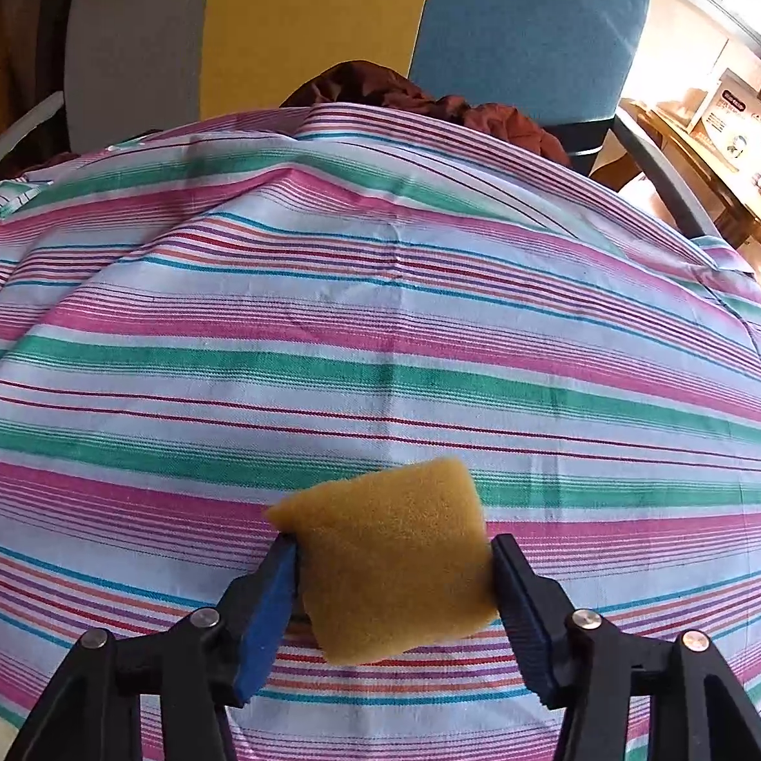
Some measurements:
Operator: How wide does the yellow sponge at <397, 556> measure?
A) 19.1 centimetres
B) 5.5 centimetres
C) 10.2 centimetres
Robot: B)
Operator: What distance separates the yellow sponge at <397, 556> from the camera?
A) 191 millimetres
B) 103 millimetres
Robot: B)
